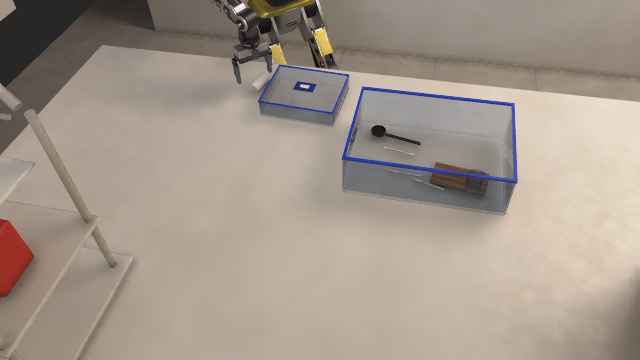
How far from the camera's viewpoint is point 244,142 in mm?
1697

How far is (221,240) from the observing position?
142.6cm

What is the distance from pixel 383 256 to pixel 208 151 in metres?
0.667

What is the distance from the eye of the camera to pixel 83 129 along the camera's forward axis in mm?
1767

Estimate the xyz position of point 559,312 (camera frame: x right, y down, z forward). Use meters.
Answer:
(0.569, 0.315, 1.248)

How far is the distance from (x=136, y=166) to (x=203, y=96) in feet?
1.252

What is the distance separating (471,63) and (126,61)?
2141 mm

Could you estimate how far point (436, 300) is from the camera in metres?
1.280

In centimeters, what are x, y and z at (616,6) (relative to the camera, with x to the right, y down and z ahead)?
(162.2, -94.9, 287.6)

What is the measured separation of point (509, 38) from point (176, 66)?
207.4 cm

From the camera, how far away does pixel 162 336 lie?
4.056ft

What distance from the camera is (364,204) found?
1.499 meters

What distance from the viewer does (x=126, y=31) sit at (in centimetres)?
370.5

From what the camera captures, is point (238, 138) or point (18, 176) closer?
point (18, 176)

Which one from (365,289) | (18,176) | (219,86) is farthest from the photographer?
(219,86)

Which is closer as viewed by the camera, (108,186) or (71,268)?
(71,268)

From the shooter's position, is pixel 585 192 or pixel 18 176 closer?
pixel 18 176

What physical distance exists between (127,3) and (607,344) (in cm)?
390.1

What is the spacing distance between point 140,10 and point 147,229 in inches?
115.89

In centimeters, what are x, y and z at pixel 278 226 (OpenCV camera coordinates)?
(-11.5, 12.9, 145.4)

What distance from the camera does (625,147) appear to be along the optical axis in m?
1.627

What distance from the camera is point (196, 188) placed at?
61.53 inches

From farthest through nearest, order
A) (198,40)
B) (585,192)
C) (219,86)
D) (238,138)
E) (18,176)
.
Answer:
(198,40) > (219,86) > (238,138) > (585,192) > (18,176)
